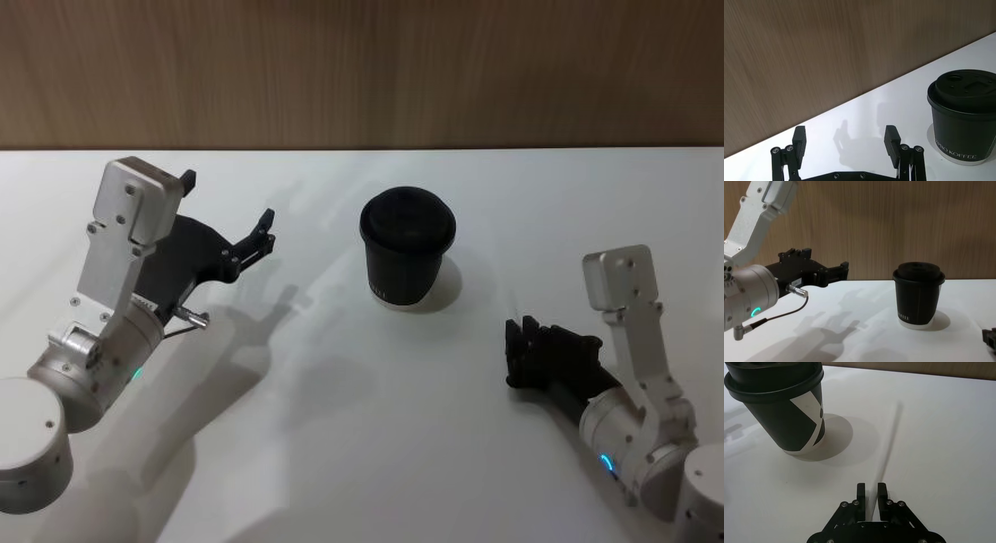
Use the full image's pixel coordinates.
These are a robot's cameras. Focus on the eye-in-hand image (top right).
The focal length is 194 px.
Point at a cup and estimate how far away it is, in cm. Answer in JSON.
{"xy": [964, 116], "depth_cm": 19.8}
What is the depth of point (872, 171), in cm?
27.1
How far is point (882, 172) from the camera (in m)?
0.267
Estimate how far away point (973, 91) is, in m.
0.205
